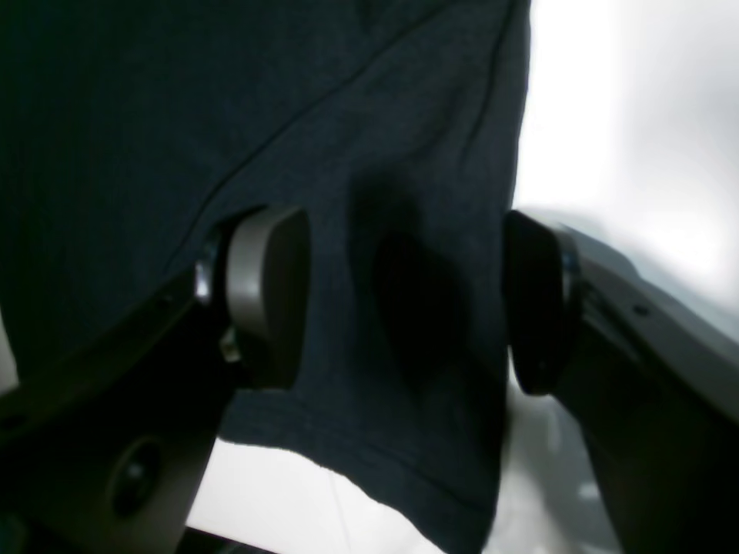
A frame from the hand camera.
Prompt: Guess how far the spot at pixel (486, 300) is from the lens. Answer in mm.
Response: Somewhere near 119mm.

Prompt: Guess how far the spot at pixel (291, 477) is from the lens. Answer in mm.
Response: Somewhere near 186mm.

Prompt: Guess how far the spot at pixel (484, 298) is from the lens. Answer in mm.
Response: Somewhere near 120mm.

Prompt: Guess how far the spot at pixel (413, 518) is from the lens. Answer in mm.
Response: Somewhere near 146mm.

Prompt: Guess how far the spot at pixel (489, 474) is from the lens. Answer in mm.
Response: Somewhere near 127mm.

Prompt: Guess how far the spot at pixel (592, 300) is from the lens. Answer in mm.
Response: Somewhere near 75mm.

